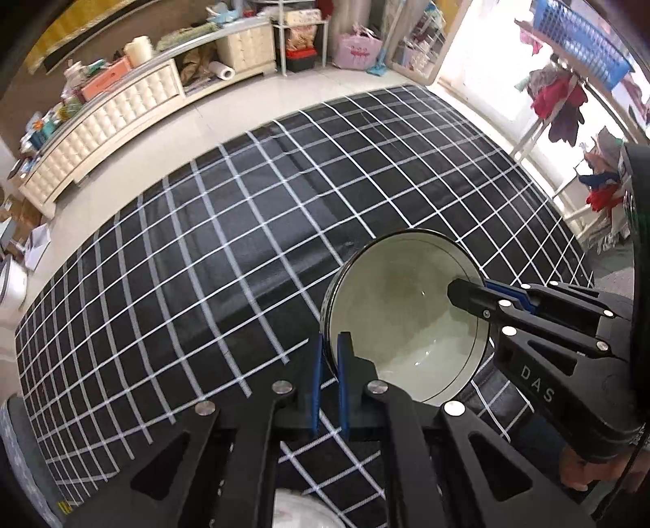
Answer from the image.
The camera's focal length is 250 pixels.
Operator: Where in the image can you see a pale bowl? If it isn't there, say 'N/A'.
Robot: 401,308
